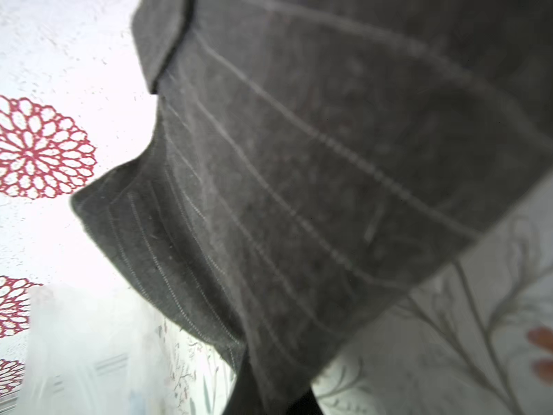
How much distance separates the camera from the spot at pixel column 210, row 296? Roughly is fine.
12 cm
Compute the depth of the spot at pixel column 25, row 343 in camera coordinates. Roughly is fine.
58 cm
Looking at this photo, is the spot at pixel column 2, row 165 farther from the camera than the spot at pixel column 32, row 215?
Nope
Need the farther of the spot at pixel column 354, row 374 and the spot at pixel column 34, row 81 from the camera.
The spot at pixel column 34, row 81
